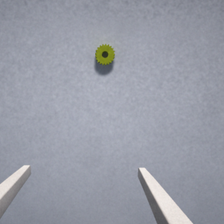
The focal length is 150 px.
**From the camera, how far is the gear in m? Answer in a sentence.**
From where the picture was taken, the gear is about 0.209 meters away.

**how much up/down does the arm need to go, in the gripper frame, to face the gear straight on
(in m) Answer in a sentence.**
To line the gripper up with the gear in its own frame, it must move 0.121 meters up.

**I need to line up with the gear. How far sideways in m? Answer in a sentence.**
The horizontal offset in the image from the tool tip to the gear is 0.025 meters right.

